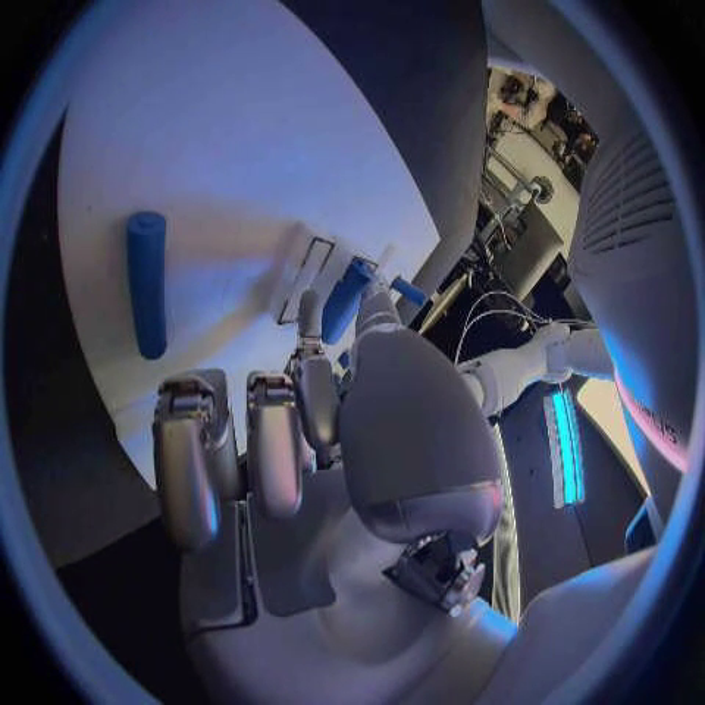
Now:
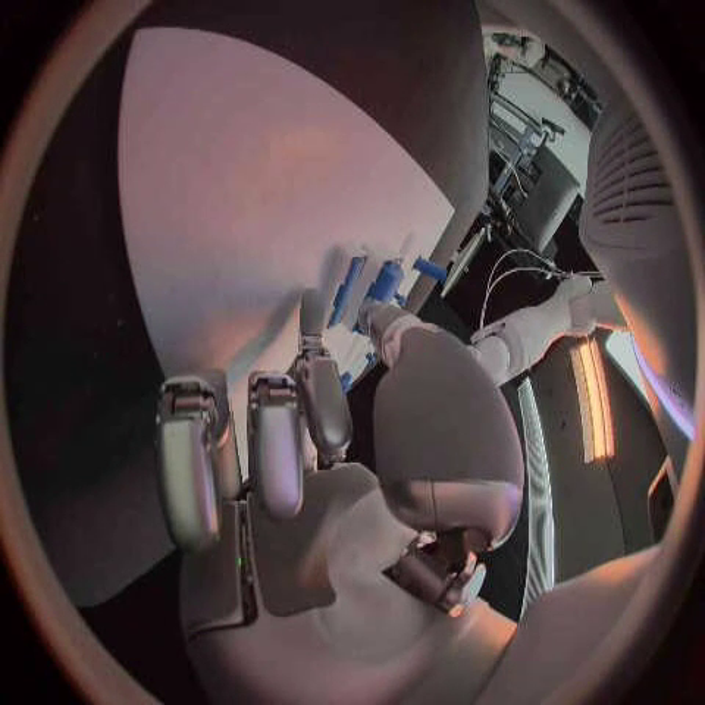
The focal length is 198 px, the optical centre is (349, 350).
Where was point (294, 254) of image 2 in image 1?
[246, 215]
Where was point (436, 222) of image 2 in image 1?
[421, 247]
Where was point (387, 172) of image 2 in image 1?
[370, 158]
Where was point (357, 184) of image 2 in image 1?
[333, 156]
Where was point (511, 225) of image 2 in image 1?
[493, 272]
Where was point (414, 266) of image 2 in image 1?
[393, 285]
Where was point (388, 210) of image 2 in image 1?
[368, 205]
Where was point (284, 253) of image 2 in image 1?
[233, 208]
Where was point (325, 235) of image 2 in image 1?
[287, 204]
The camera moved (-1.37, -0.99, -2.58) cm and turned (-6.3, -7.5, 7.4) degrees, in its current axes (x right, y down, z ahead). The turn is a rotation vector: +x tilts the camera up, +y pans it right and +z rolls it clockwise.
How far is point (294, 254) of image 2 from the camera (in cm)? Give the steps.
In image 1: (246, 215)
Lens distortion: too large to triangulate
Depth by eye: about 10.1 cm
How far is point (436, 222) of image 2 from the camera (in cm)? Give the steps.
In image 1: (421, 247)
Lens distortion: too large to triangulate
Depth by eye: about 25.0 cm
